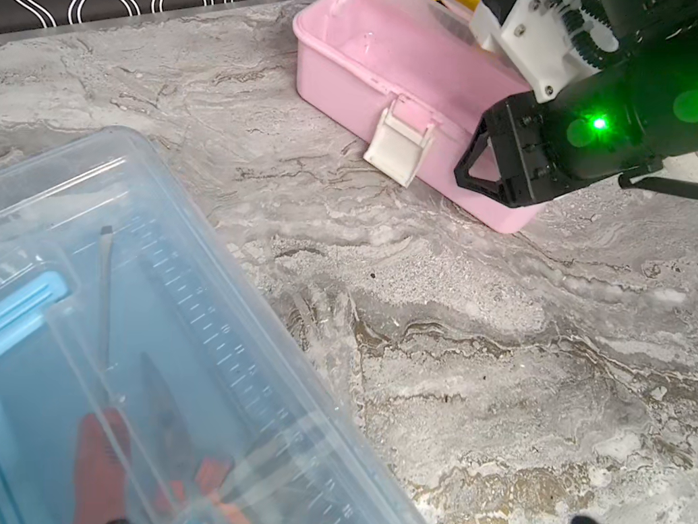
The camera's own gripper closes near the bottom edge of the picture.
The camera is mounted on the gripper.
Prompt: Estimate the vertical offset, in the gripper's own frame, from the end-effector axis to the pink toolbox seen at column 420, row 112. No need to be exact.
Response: up by 5 millimetres

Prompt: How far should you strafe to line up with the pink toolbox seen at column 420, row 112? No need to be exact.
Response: right by 55 millimetres

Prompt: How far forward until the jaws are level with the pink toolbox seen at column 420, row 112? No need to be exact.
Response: 318 millimetres

